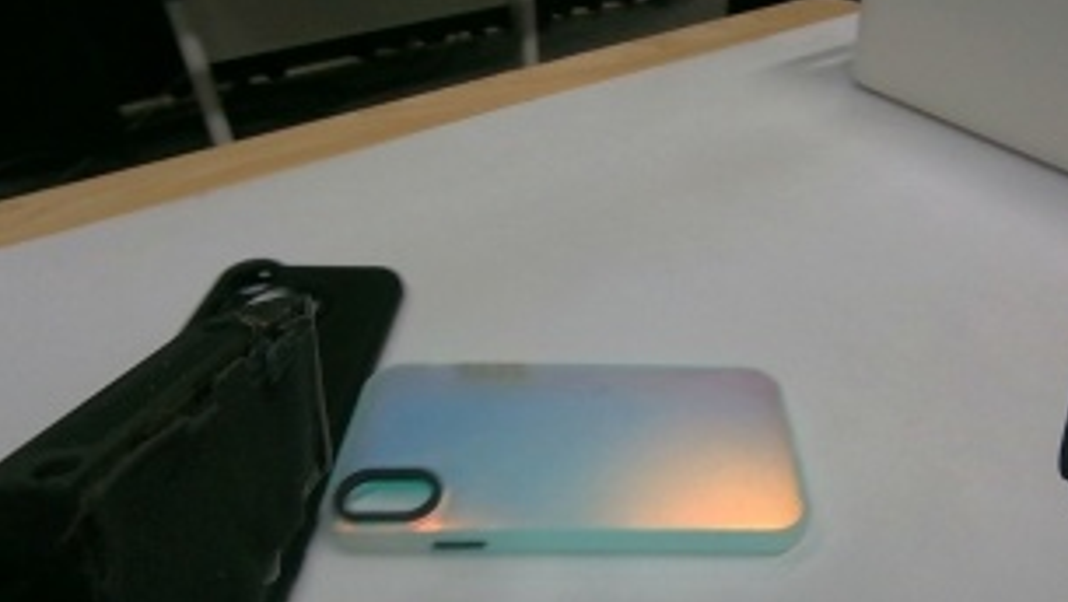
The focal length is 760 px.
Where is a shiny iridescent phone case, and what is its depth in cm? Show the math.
Position in the image: (505, 456)
Endpoints: (344, 458), (793, 458)
Size in pixels = 793 - 344 = 449 px
Real size ≈ 14.2 cm
Distance = focal length × real size / size in pixels = 760 × 14.2 / 449 = 24.0 cm
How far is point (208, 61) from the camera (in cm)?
154.2
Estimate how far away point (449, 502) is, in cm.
22.7
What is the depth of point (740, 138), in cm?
44.5
